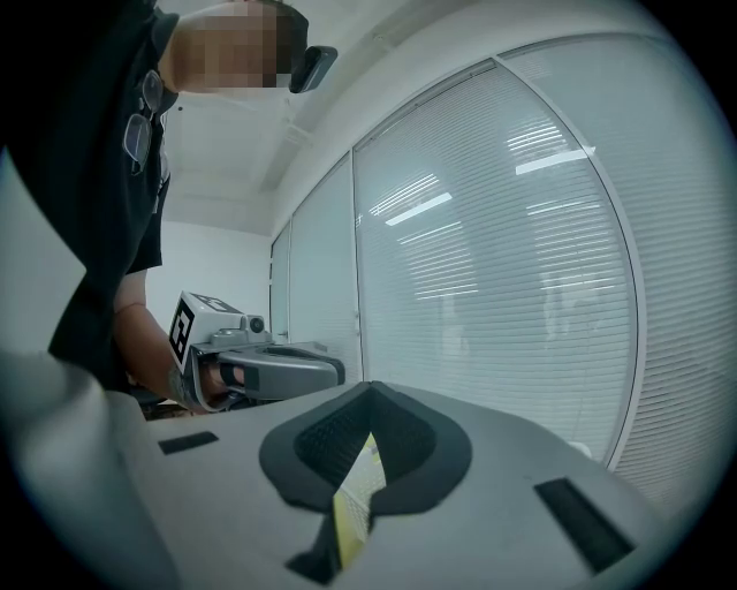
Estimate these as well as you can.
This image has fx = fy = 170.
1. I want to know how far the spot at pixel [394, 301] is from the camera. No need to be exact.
0.8 meters.
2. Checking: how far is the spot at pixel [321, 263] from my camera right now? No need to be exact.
1.2 meters.
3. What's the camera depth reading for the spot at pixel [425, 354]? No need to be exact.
0.6 meters.
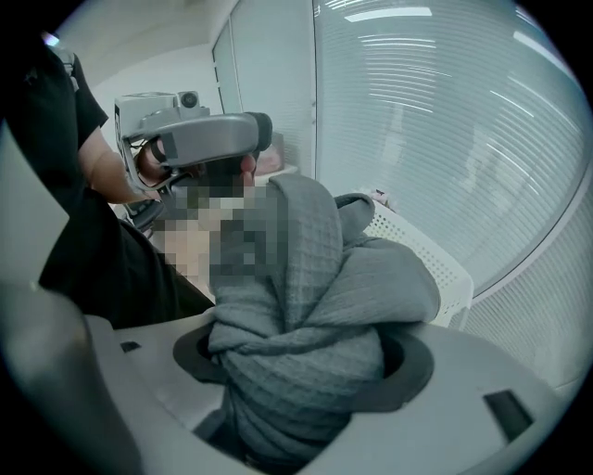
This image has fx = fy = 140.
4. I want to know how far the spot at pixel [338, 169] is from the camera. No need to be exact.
0.7 meters.
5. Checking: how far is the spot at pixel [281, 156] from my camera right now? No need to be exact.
0.9 meters.
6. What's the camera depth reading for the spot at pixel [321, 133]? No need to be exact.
0.6 meters.
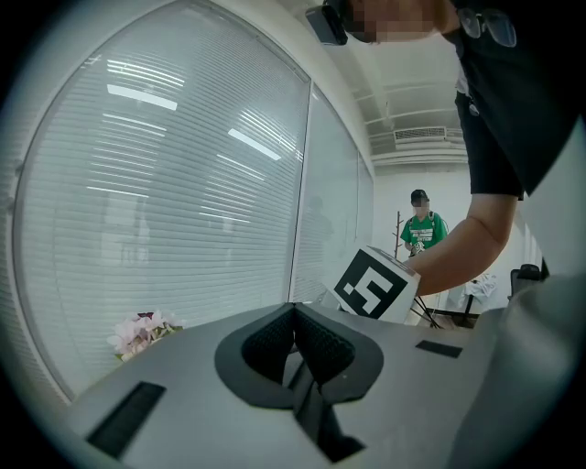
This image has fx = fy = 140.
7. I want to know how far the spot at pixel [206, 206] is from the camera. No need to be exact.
0.4 meters.
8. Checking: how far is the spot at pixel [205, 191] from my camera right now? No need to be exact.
0.4 meters.
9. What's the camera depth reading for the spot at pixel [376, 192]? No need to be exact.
2.4 meters.
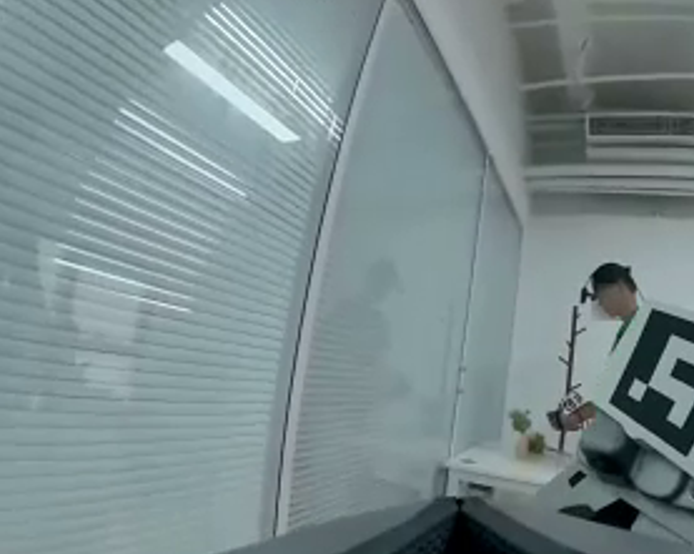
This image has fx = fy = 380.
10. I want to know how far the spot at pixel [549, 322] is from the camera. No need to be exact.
2.5 meters.
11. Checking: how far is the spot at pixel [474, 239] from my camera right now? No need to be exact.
1.8 meters.
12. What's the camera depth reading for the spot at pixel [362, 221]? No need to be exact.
1.1 meters.
